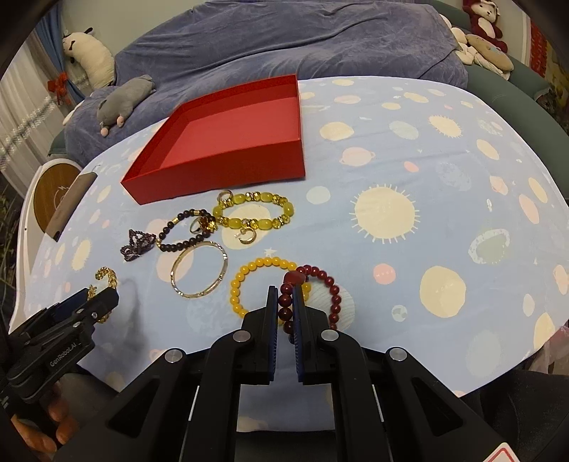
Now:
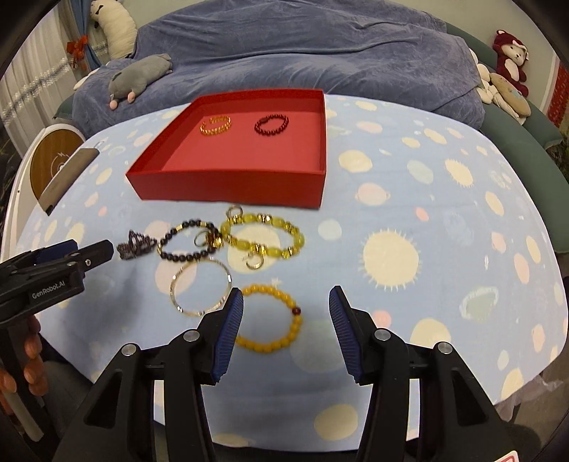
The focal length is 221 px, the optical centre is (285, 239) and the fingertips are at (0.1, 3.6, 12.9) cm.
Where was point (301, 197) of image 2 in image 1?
[285, 169]
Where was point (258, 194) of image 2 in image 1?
[244, 175]
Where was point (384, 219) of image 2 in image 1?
[372, 176]
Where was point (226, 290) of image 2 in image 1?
[223, 267]
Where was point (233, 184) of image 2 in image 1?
[220, 171]
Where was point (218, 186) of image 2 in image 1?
[206, 176]
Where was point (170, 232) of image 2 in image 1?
[167, 226]
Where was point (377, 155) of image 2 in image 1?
[357, 122]
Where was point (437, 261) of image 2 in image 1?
[435, 209]
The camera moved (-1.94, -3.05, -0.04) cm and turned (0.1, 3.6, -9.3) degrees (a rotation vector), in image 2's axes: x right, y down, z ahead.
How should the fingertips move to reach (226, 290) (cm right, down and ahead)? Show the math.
Match in image 1: (223, 267)
Lens distortion: small
Corrected for the turn = (223, 267) rotated by (-0.1, -3.6, 9.3) degrees = (204, 256)
Shift in y = 256 - 290 = -34 px
Pixels from centre = 256 - 239 = 17 px
Depth = (focal length × move down - pixels from centre × move ahead) / shift = (221 × (-3.05) - 17 × (-0.04)) / (-34) = (-674.05 - (-0.68)) / (-34) = -673.37 / (-34) = 19.8 cm
Right of the camera ≈ -5.5 cm
Down from the camera ≈ 4.8 cm
Offset = (right, down, depth) - fingertips = (-5.5, 4.8, 19.8) - (0.1, 3.6, 12.9) = (-5.6, 1.2, 6.9) cm
Would closing now pinch that exact spot? no
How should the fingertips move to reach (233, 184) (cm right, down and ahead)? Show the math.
Match in image 1: (220, 171)
Lens distortion: too large to triangulate
Depth by eye ≈ 21.7 cm
Right of the camera ≈ -5.3 cm
Down from the camera ≈ -5.6 cm
Offset = (right, down, depth) - fingertips = (-5.3, -5.6, 21.7) - (0.1, 3.6, 12.9) = (-5.4, -9.2, 8.8) cm
Would closing now pinch that exact spot? no
